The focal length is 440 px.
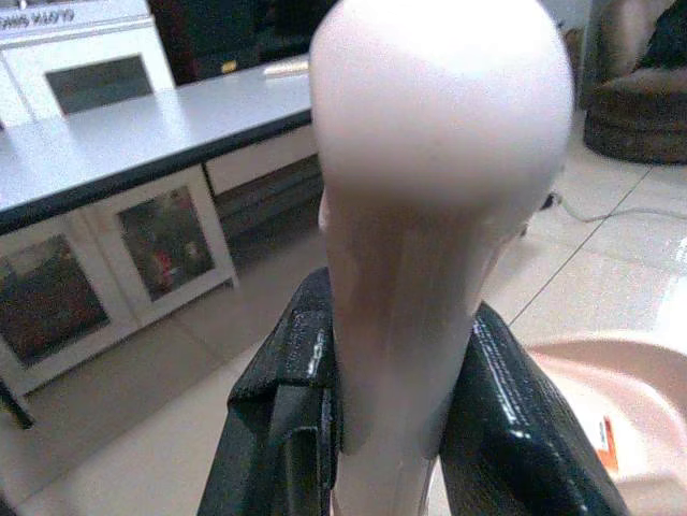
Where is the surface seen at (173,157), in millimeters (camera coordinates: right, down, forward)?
(-198, -115, 500)

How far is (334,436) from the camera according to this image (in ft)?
0.22

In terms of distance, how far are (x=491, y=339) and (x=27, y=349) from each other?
127.2cm

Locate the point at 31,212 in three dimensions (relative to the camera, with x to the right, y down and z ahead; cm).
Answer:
(-30.8, -4.5, 42.6)

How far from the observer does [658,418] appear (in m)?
0.52

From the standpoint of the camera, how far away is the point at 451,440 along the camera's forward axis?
0.07 meters

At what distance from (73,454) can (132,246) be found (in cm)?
49.5

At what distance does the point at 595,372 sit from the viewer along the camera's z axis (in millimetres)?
583

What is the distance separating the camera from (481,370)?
63mm

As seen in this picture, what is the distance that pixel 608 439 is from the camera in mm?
536

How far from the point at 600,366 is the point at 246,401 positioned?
639 mm

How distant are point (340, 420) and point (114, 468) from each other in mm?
1015

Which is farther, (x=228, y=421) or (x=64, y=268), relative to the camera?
(x=64, y=268)

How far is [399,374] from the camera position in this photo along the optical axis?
6.0 cm

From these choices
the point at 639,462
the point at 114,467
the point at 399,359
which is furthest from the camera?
the point at 114,467

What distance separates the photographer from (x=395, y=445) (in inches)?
2.77

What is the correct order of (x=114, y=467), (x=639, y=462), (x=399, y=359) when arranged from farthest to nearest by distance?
1. (x=114, y=467)
2. (x=639, y=462)
3. (x=399, y=359)

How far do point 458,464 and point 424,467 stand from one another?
0.046ft

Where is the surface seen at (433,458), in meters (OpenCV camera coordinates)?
(0.015, 0.036, 0.078)

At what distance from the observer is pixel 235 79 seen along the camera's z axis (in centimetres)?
99.5

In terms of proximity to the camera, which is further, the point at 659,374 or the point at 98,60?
the point at 98,60

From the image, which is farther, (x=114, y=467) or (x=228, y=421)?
(x=114, y=467)

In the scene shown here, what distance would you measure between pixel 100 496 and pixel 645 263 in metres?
1.33
